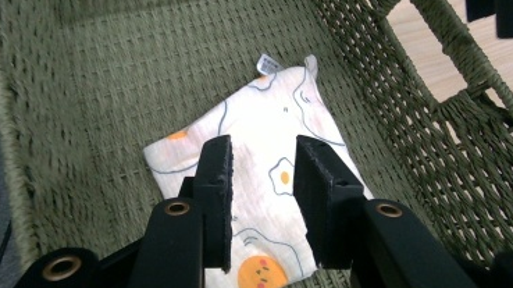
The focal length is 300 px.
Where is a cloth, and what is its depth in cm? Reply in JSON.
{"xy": [275, 110], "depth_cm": 24.5}
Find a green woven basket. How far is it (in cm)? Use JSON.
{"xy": [120, 52], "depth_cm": 28.0}
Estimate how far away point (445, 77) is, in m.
0.321
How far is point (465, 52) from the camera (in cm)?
18.5
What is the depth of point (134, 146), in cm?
25.1
